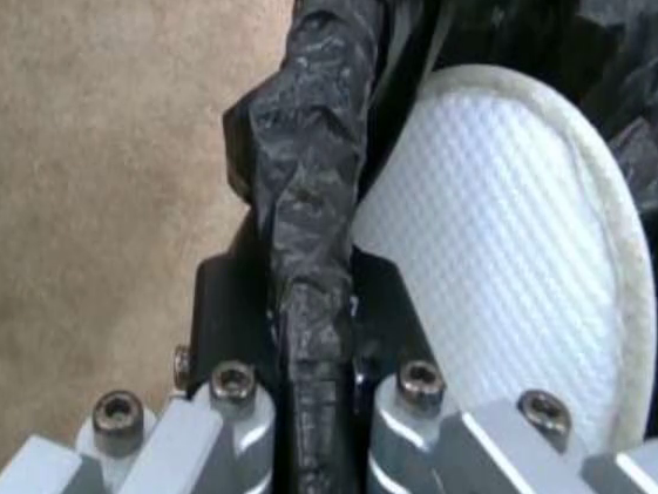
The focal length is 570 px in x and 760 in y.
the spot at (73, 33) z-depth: 53.1 centimeters.
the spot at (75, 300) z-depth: 45.1 centimeters.
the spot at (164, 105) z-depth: 53.6 centimeters.
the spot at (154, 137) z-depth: 52.1 centimeters.
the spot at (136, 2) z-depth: 56.4 centimeters.
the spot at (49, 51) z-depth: 51.7 centimeters.
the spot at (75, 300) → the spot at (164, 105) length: 16.9 centimeters.
